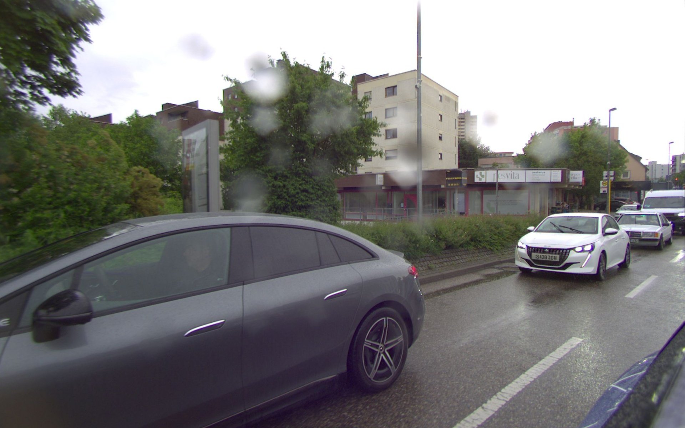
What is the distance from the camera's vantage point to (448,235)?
940cm

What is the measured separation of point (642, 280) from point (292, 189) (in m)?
7.61

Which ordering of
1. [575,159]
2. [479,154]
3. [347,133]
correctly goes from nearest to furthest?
[347,133], [575,159], [479,154]

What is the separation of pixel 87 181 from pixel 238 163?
302 centimetres

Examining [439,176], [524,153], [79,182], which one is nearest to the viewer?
[79,182]

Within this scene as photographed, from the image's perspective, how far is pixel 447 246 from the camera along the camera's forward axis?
32.8 feet

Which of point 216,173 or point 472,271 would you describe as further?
point 472,271

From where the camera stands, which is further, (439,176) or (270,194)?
(439,176)

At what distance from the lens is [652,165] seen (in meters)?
67.5

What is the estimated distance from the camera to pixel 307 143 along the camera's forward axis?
777 cm

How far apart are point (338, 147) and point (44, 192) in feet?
18.6

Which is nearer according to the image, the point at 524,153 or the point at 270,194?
the point at 270,194

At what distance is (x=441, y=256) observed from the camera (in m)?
9.01

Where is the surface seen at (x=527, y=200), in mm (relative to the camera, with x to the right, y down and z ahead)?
(14307, -638, 26755)

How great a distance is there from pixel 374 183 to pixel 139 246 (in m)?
28.1

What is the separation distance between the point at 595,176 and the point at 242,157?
46.6 m

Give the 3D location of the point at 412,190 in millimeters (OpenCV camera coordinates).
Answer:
(7239, -1776, 34446)

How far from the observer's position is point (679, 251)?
38.9 feet

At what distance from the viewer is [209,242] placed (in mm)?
2598

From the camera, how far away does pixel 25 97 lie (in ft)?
19.8

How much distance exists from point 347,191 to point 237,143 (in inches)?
979

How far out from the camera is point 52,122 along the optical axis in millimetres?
61369

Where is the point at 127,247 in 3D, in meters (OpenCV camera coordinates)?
(-1.15, 0.20, 1.94)
